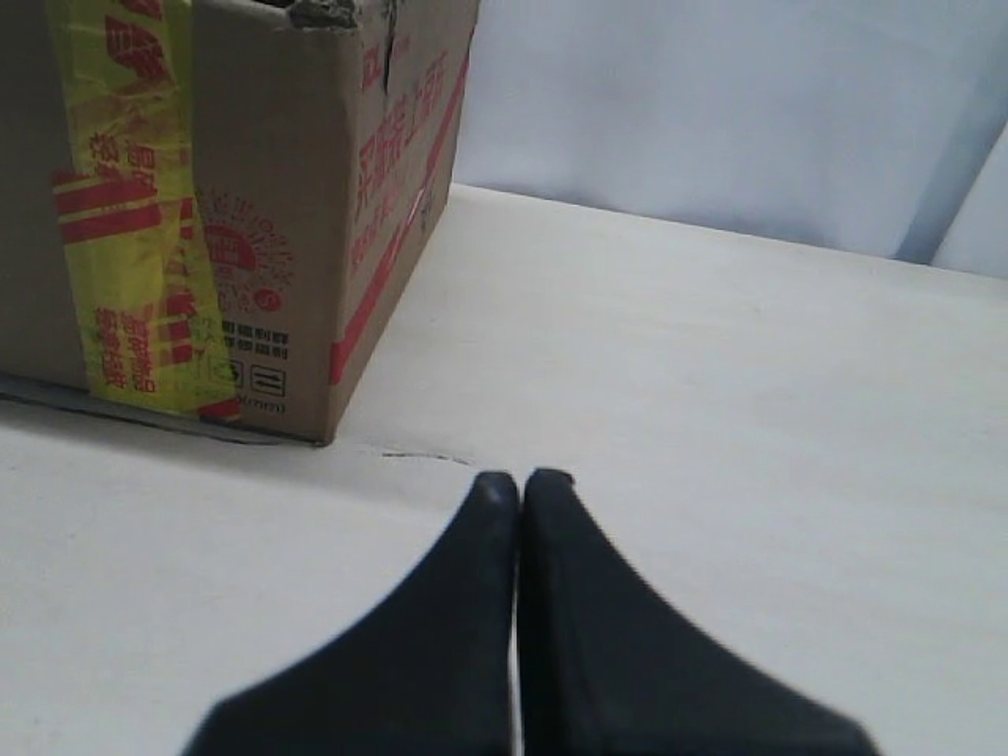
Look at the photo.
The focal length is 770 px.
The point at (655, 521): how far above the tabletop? 0.0 inches
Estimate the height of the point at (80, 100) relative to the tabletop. 6.2 inches
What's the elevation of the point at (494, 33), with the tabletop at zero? 4.9 inches
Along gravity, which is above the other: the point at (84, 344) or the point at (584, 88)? The point at (584, 88)
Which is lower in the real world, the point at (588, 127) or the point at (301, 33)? The point at (588, 127)
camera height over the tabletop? 10.7 inches
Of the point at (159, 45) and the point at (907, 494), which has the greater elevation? The point at (159, 45)
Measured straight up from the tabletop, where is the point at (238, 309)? 2.8 inches
